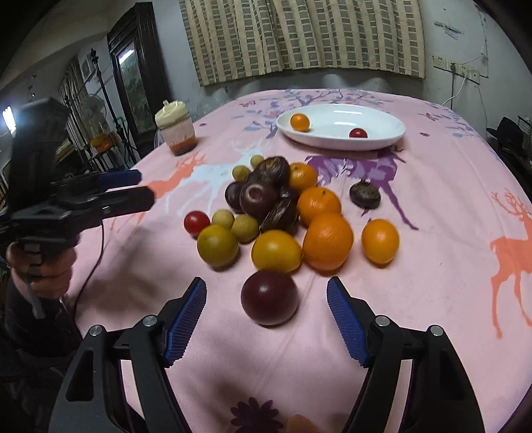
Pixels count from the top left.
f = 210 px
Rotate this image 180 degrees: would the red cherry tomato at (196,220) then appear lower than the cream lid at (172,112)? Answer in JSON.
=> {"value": "no"}
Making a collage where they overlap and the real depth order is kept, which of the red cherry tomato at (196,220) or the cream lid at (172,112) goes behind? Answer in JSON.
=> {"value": "the cream lid"}
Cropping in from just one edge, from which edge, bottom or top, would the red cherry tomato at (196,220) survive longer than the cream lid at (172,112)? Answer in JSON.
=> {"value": "top"}
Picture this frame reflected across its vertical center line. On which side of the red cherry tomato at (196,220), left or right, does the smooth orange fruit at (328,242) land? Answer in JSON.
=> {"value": "left"}
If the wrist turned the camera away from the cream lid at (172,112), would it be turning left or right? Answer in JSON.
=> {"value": "right"}
